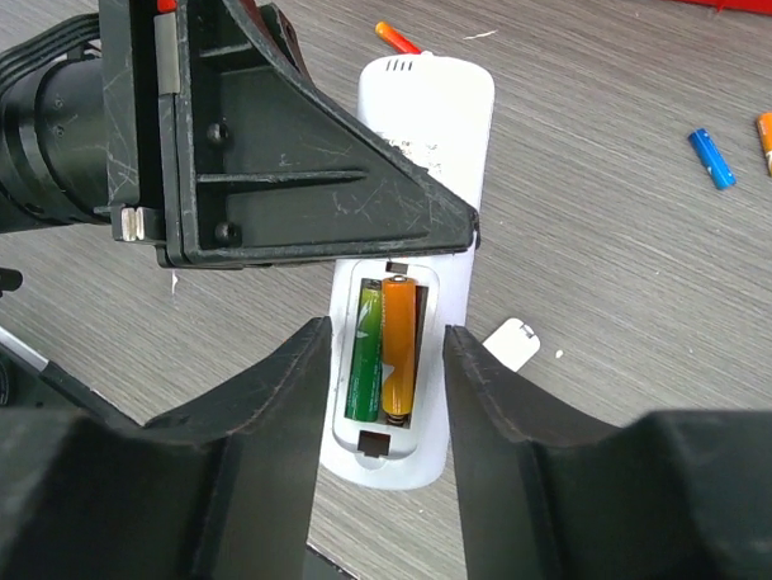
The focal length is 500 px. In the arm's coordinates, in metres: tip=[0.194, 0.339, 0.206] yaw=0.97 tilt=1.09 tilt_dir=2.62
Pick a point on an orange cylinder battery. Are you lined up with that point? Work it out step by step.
Orange cylinder battery: at (399, 345)
Going straight down, the gripper lands at: (386, 335)
Gap right in the image ≈ 0.004 m
Gap up in the image ≈ -0.004 m
Image right, in the arm's axes = (cos(yaw), sin(yaw)) = (cos(0.97), sin(0.97)) = (0.565, 0.825)
Image up, in the arm's axes = (-sin(yaw), cos(yaw)) = (-0.825, 0.565)
Move = gap right × image right + gap up × image up = 0.004 × (0.565, 0.825) + (-0.004) × (-0.825, 0.565) = (0.006, 0.001) m
New position = tip + move = (0.194, 0.339) + (0.006, 0.001) = (0.200, 0.340) m
Length of the move = √(0.006² + 0.001²) = 0.006 m
Lined up (within 0.02 m)? 0.006 < 0.02, so yes
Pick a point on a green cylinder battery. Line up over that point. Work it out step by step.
Green cylinder battery: at (365, 352)
Going straight down, the gripper lands at: (386, 335)
Gap right in the image ≈ -0.007 m
Gap up in the image ≈ -0.005 m
Image right, in the arm's axes = (cos(yaw), sin(yaw)) = (cos(0.97), sin(0.97)) = (0.565, 0.825)
Image up, in the arm's axes = (-sin(yaw), cos(yaw)) = (-0.825, 0.565)
Move = gap right × image right + gap up × image up = -0.007 × (0.565, 0.825) + (-0.005) × (-0.825, 0.565) = (0.000, -0.009) m
New position = tip + move = (0.194, 0.339) + (0.000, -0.009) = (0.194, 0.330) m
Length of the move = √(0.000² + (-0.009)²) = 0.009 m
Already lined up (within 0.02 m)? 0.009 < 0.02, so yes
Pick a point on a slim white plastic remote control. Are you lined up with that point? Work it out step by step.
Slim white plastic remote control: at (425, 111)
Going straight down, the gripper lands at: (386, 335)
Gap right in the image ≈ 0.014 m
Gap up in the image ≈ 0.066 m
Image right, in the arm's axes = (cos(yaw), sin(yaw)) = (cos(0.97), sin(0.97)) = (0.565, 0.825)
Image up, in the arm's axes = (-sin(yaw), cos(yaw)) = (-0.825, 0.565)
Move = gap right × image right + gap up × image up = 0.014 × (0.565, 0.825) + 0.066 × (-0.825, 0.565) = (-0.047, 0.049) m
New position = tip + move = (0.194, 0.339) + (-0.047, 0.049) = (0.147, 0.388) m
Length of the move = √((-0.047)² + 0.049²) = 0.068 m
Lined up (within 0.02 m)? 0.068 ≥ 0.02, so no
